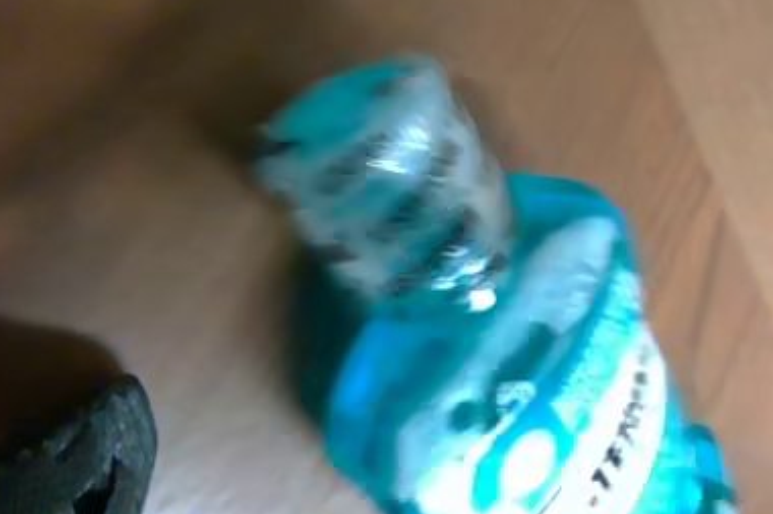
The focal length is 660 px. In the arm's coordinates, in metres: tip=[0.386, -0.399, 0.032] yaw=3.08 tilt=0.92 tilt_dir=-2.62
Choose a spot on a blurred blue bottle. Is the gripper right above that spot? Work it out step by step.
Blurred blue bottle: pixel (485, 366)
Going straight down, the gripper lands at: (413, 408)
Error right in the picture ≈ 0.009 m
Error up in the picture ≈ 0.006 m
Picture right, in the arm's axes = (cos(yaw), sin(yaw)) = (cos(3.08), sin(3.08)) = (-0.998, 0.062)
Picture up, in the arm's axes = (-sin(yaw), cos(yaw)) = (-0.062, -0.998)
Move = error right × picture right + error up × picture up = 0.009 × (-0.998, 0.062) + 0.006 × (-0.062, -0.998) = (-0.009, -0.005) m
Goal = tip + move = (0.386, -0.399) + (-0.009, -0.005) = (0.377, -0.404) m
Length of the move = √((-0.009)² + (-0.005)²) = 0.010 m
Lined up (within 0.02 m)? 0.010 < 0.02, so yes
